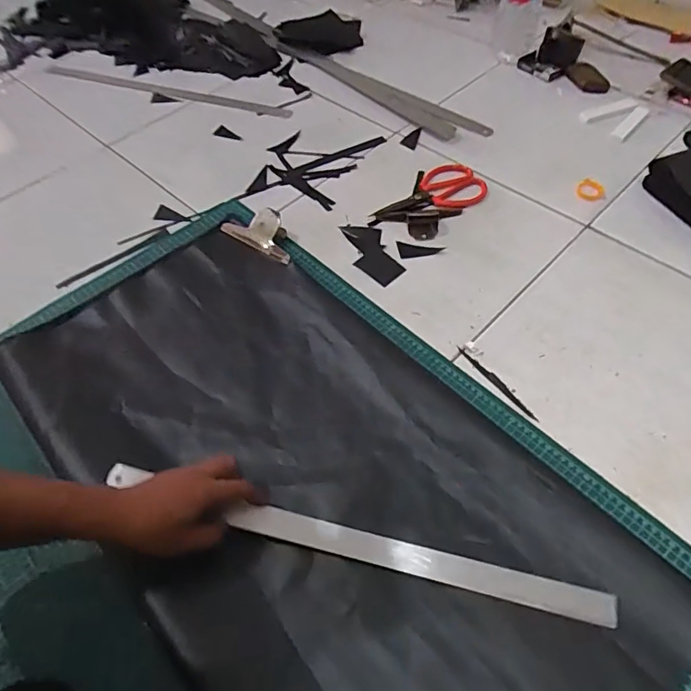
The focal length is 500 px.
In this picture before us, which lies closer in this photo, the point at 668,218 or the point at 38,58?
the point at 668,218

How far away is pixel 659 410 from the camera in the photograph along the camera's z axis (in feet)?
2.014

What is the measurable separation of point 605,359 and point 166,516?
0.556 metres

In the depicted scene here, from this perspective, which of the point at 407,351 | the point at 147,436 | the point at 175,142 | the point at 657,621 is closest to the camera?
the point at 657,621

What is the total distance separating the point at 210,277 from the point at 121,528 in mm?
409

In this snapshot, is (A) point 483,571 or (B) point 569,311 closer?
(A) point 483,571

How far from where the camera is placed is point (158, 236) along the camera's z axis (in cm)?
84.2

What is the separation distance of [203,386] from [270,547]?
8.96 inches

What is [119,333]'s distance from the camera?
2.283 ft

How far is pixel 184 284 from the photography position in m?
0.756

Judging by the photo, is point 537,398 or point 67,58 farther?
point 67,58

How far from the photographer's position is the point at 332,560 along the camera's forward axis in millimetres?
520

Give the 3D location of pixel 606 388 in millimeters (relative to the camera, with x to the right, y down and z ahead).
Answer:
(329, 54, 634)

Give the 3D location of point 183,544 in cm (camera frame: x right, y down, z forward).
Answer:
(-15.3, 18.9, 47.6)

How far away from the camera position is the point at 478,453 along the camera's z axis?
0.576 m

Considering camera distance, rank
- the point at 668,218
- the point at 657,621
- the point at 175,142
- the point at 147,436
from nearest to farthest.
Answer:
the point at 657,621
the point at 147,436
the point at 668,218
the point at 175,142

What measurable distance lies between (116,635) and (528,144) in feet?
3.252

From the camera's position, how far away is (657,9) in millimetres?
1204

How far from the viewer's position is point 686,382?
0.632m

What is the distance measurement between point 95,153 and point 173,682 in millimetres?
947

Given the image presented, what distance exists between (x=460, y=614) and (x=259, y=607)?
0.646 feet

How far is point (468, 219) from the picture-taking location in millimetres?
826

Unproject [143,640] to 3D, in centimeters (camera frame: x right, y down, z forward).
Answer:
(-19.3, 28.1, 48.0)
